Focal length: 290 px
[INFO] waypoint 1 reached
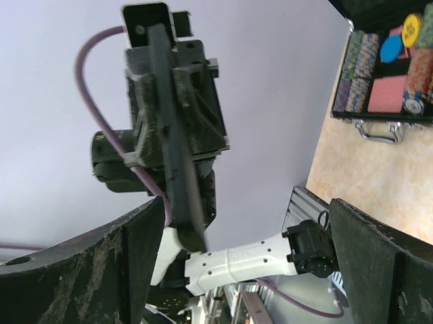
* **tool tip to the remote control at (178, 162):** 4.1 centimetres
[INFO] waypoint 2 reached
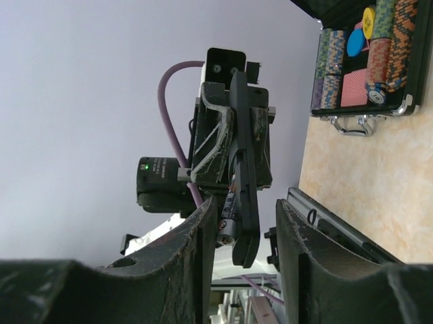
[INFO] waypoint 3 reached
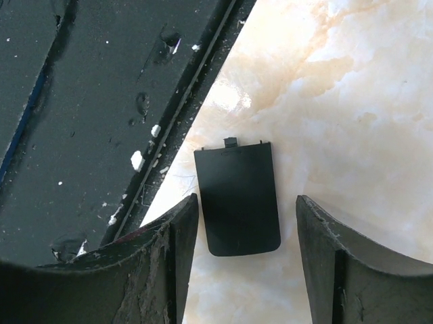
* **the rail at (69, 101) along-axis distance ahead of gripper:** 3.5 centimetres
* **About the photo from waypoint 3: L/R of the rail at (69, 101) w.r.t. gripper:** Left
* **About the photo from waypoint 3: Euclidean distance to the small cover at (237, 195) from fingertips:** 0.6 centimetres
